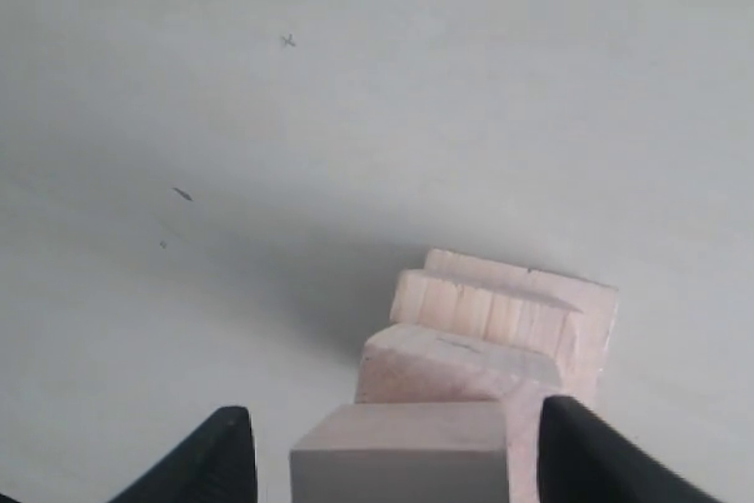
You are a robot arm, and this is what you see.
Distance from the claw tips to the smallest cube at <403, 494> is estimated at 0.010 meters.
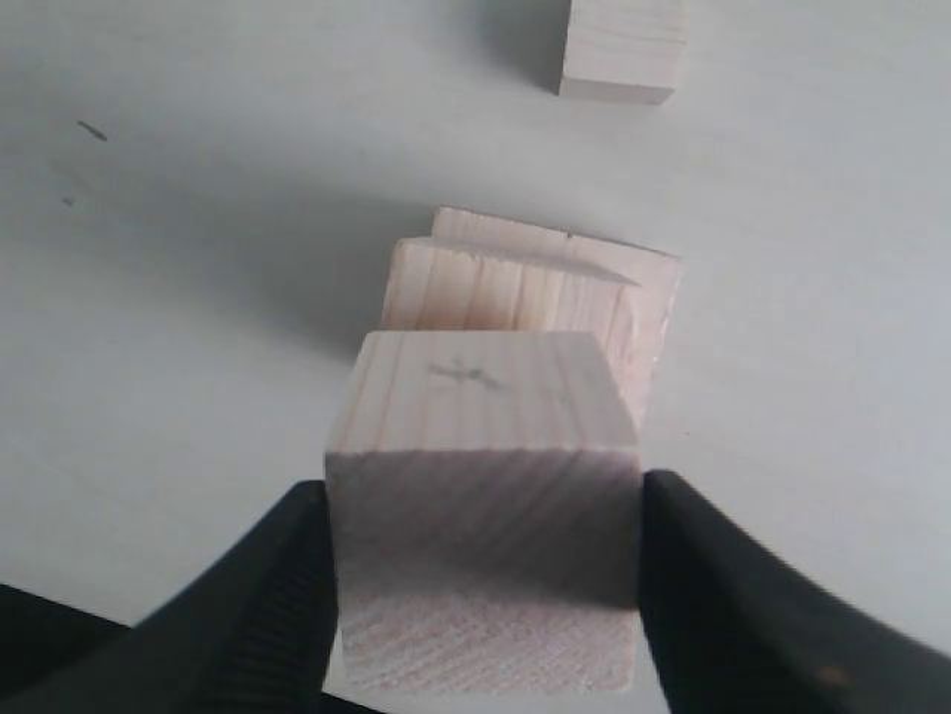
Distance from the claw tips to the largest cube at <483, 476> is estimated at 0.014 meters.
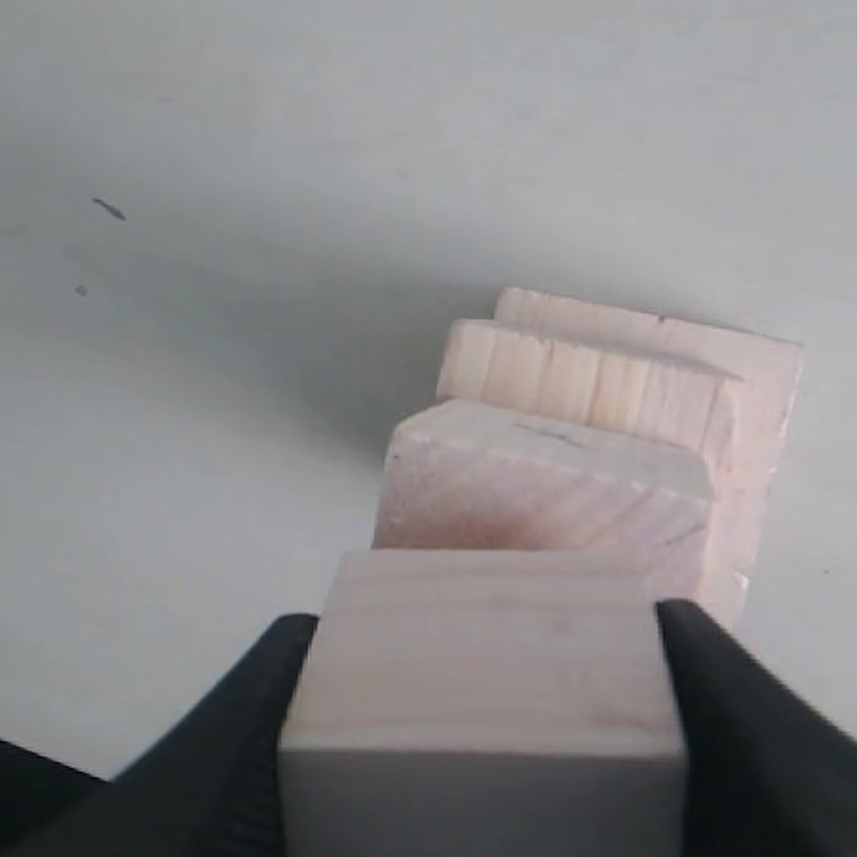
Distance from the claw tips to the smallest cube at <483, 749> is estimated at 0.024 meters.
